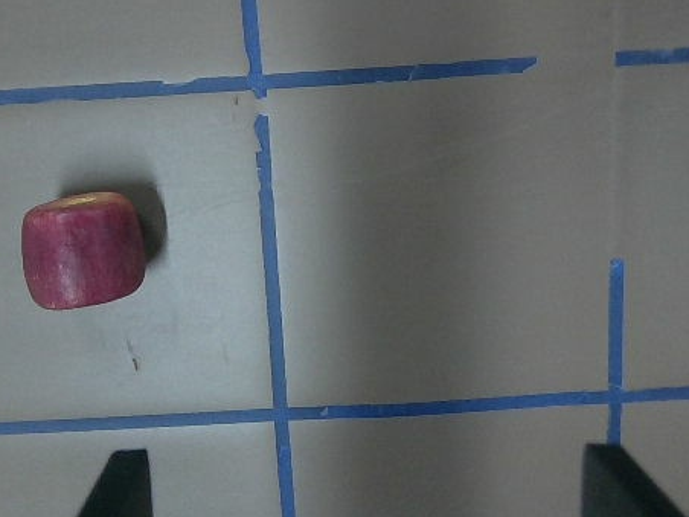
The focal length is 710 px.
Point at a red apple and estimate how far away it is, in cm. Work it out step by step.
Pixel: (84, 258)
Edges: (23, 260), (142, 240)
Size in pixels = √((142 − 23)² + (260 − 240)²) = 121 px
True size ≈ 7.1 cm
Depth = focal length × true size / size in pixels = 710 × 7.1 / 121 = 41.7 cm
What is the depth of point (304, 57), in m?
0.466
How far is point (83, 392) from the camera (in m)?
0.513
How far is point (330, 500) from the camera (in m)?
0.525
